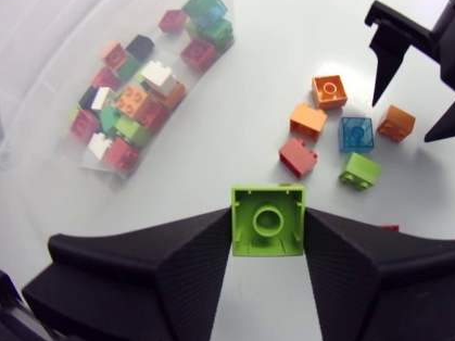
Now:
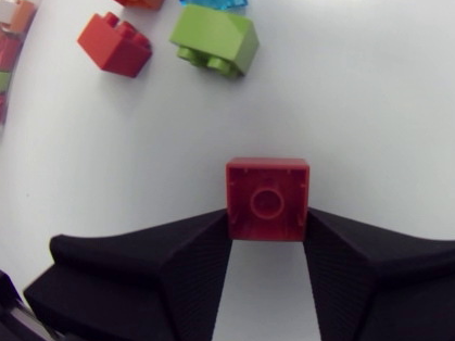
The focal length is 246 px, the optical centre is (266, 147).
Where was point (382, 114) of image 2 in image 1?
[422, 209]
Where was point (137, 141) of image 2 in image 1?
hidden
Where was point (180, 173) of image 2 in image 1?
hidden
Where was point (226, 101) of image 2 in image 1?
[354, 200]
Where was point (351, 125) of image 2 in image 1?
[408, 214]
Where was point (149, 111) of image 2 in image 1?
[309, 200]
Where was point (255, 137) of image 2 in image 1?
[366, 219]
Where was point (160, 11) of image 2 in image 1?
[316, 142]
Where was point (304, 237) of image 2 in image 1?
on the gripper
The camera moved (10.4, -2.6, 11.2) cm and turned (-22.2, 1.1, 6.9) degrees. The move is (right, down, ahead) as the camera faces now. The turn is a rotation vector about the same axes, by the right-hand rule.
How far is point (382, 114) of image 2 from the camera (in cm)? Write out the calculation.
In image 1: (422, 209)
Lens distortion: too large to triangulate
Estimated depth ≈ 11.9 cm
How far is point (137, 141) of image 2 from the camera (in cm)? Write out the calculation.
In image 1: hidden, so can't triangulate
Estimated depth ≈ 13.0 cm
